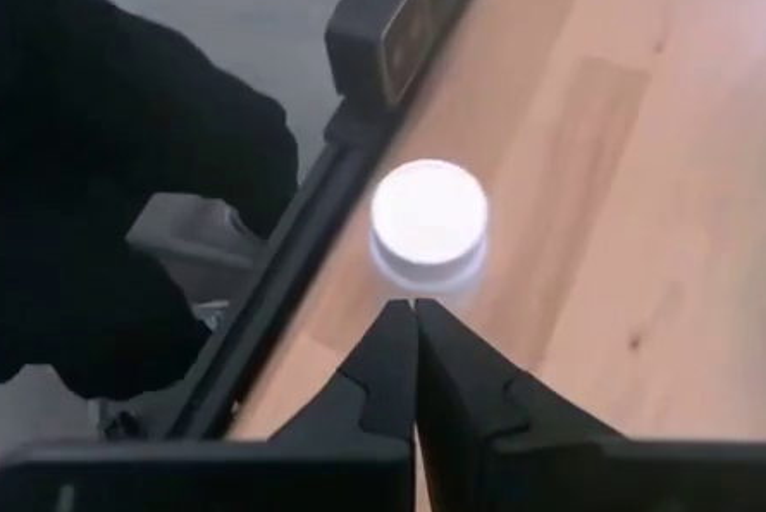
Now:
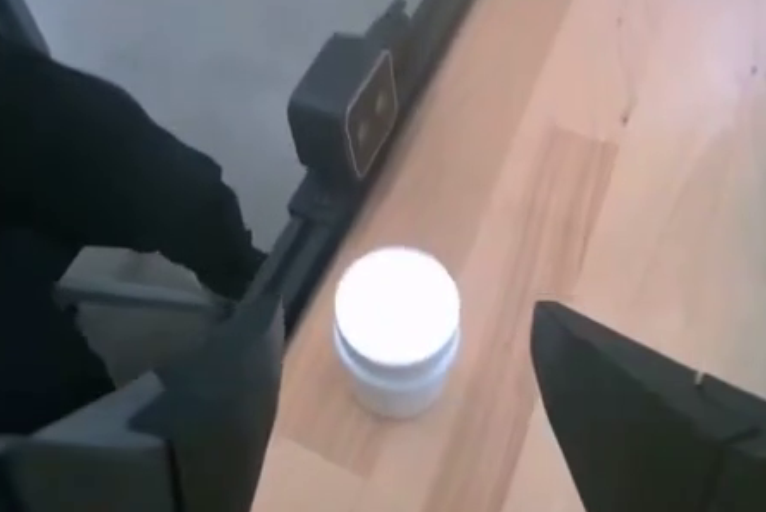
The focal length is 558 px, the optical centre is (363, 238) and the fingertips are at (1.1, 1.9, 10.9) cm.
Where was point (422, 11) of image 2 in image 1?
out of view
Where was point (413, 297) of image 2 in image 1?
[445, 204]
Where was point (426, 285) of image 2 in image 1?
[456, 190]
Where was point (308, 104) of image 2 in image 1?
[344, 30]
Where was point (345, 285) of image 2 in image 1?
[380, 196]
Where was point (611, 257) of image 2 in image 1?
[640, 178]
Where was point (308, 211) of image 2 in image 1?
[344, 136]
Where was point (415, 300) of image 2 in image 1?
[447, 207]
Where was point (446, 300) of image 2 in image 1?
[474, 206]
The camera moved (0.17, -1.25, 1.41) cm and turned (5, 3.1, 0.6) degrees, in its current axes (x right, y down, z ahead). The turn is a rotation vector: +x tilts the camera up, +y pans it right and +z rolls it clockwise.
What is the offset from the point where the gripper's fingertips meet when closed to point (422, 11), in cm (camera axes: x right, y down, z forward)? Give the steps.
Match in image 1: out of view, so can't triangulate
Estimated depth ≈ 29.2 cm
Right of the camera = (x - centre x) · depth / focal length = (422 - 363) · 29.2 / 558 = 3.1 cm
Down from the camera = (y - centre y) · depth / focal length = (11 - 238) · 29.2 / 558 = -11.9 cm
Offset = (right, down, depth) - fingertips = (3.1, -11.9, 29.2) - (1.1, 1.9, 10.9) = (2.0, -13.8, 18.3) cm
Would the fingertips close on that exact spot? no
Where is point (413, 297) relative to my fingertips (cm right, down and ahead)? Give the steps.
Match in image 1: (445, 204)
Lens distortion: small
Without the rotation = (445, 204) rotated by (-5, -3.1, -0.6) degrees = (414, 252)
Shift in y = 252 - 297 = -45 px
Pixels from centre = 252 - 238 = 14 px
Depth = (focal length · move down - pixels from centre · move ahead) / shift = (558 · (-1.25) - 14 · 1.41) / (-45) = (-697.5 - 19.74) / (-45) = -717.24 / (-45) = 15.9 cm
Right of the camera = (x - centre x) · depth / focal length = (413 - 363) · 15.9 / 558 = 1.4 cm
Down from the camera = (y - centre y) · depth / focal length = (297 - 238) · 15.9 / 558 = 1.7 cm
Offset = (right, down, depth) - fingertips = (1.4, 1.7, 15.9) - (1.1, 1.9, 10.9) = (0.3, -0.2, 5.0) cm
Would the fingertips close on that exact spot? no
